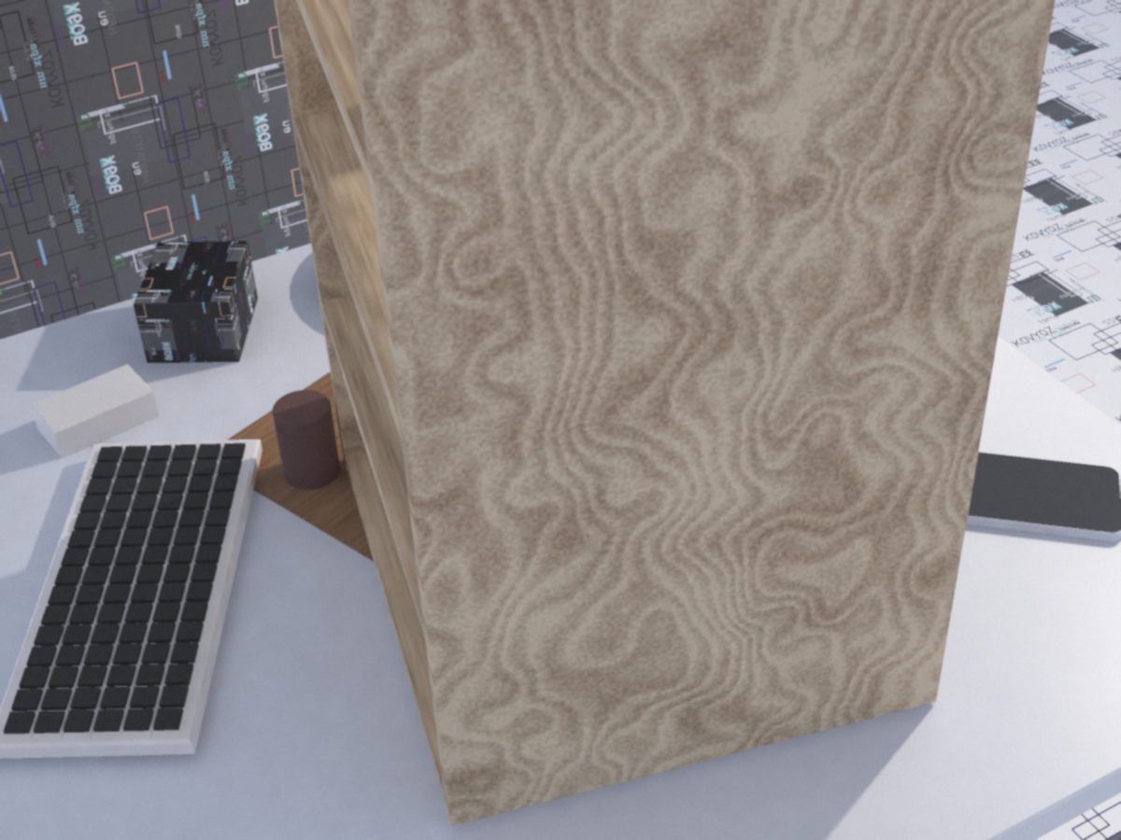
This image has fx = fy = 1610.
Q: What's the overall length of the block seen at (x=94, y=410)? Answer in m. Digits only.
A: 0.09
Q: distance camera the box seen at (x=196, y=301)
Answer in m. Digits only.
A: 1.31
